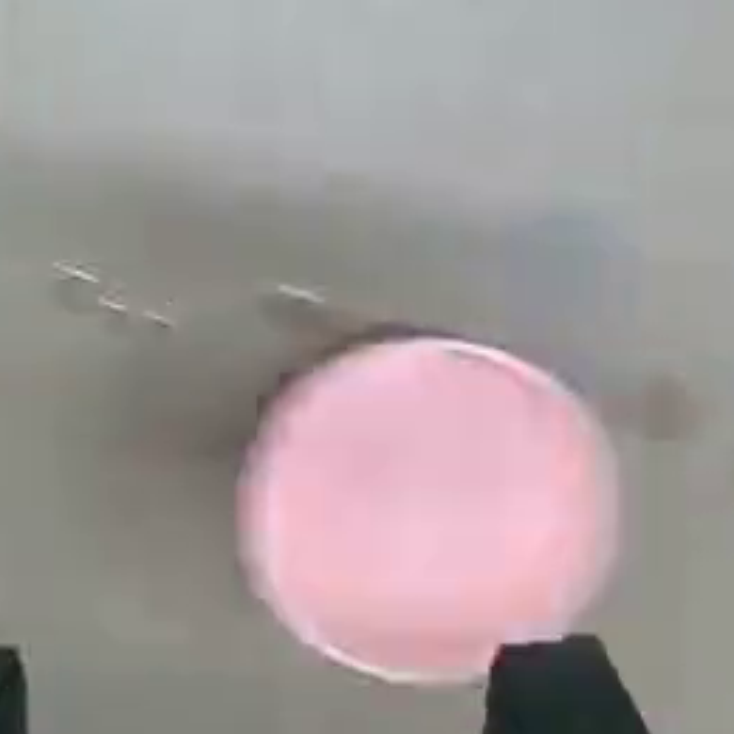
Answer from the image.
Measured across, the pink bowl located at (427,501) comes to 15.3 centimeters.
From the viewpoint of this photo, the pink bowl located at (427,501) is 44.4 centimeters away.
